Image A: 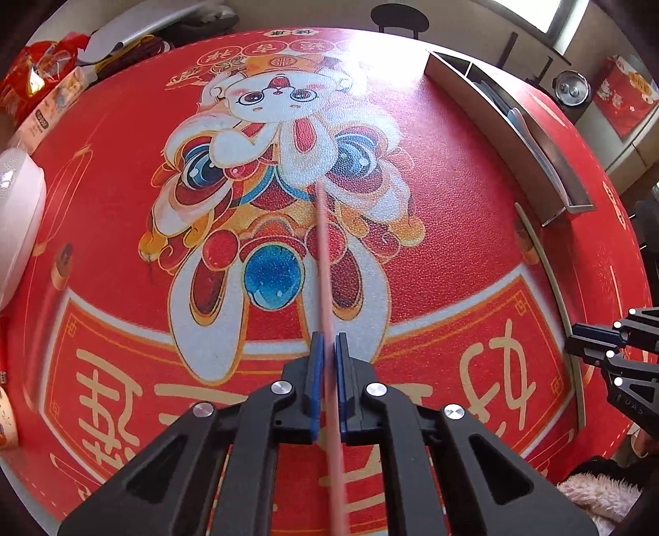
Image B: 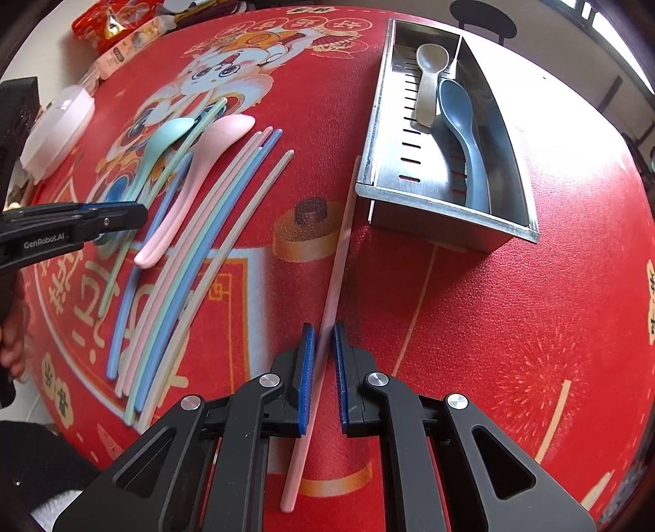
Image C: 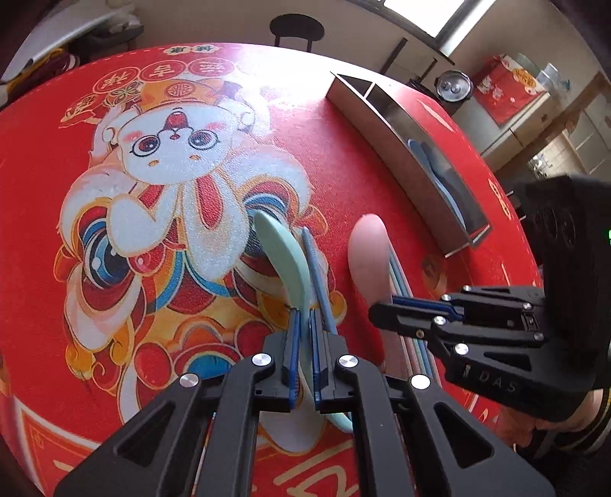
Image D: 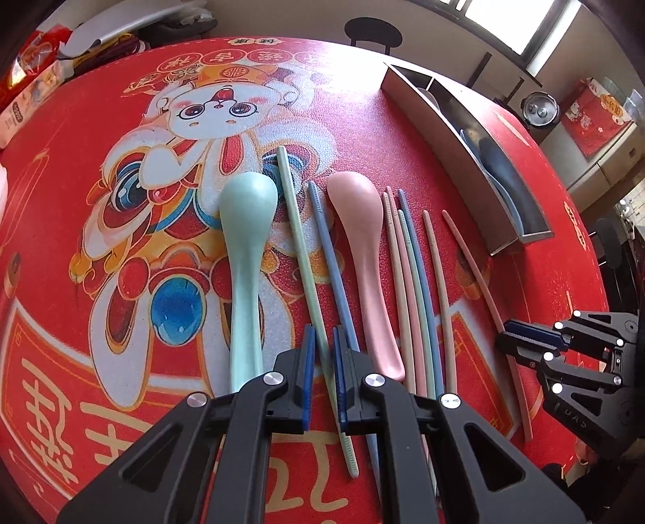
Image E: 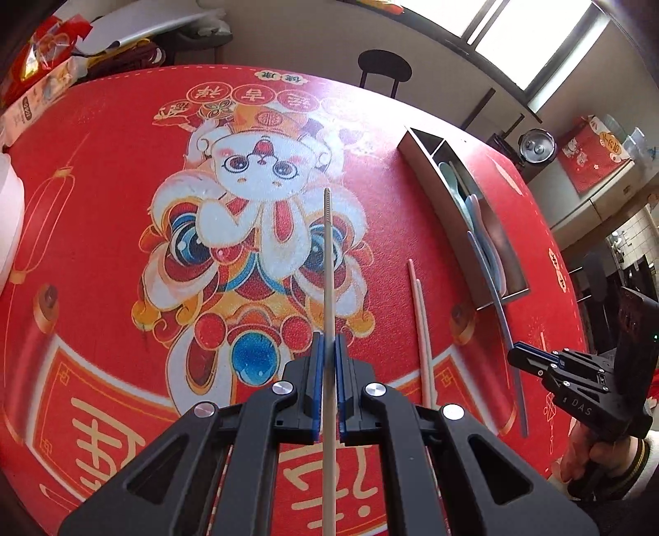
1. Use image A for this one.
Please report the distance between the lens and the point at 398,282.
around 14.6 cm
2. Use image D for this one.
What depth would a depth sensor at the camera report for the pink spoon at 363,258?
around 14.6 cm
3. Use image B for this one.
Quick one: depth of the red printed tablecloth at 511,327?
around 11.8 cm
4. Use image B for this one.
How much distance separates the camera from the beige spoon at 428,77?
around 15.8 cm
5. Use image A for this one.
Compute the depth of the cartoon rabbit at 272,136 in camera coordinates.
around 18.3 cm
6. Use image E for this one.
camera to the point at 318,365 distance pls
around 9.5 cm
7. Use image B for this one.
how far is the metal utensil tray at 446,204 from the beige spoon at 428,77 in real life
around 15.6 cm
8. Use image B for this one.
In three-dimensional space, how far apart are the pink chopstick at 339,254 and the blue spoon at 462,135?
around 12.0 cm
